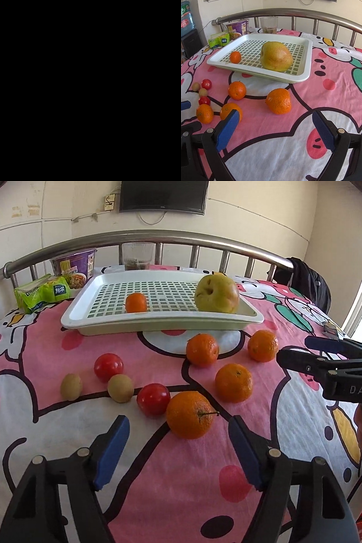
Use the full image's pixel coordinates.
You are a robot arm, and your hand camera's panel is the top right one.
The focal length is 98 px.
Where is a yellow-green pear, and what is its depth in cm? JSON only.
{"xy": [276, 56], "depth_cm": 18.9}
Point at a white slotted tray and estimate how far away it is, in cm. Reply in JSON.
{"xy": [306, 66], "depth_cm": 21.2}
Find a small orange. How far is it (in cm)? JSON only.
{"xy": [235, 57], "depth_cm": 25.2}
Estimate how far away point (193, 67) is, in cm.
30.4
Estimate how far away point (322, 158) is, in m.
0.106
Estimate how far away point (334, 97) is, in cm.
18.8
